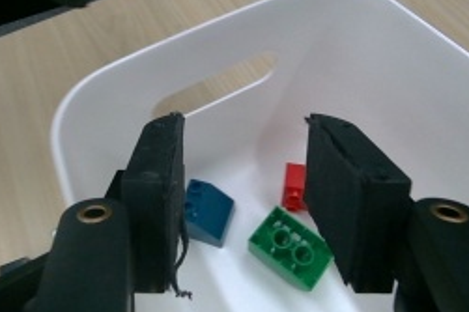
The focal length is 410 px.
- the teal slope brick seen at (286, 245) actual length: 0.047 meters.
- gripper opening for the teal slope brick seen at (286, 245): 0.033 meters.
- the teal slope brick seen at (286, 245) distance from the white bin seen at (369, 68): 0.121 meters.
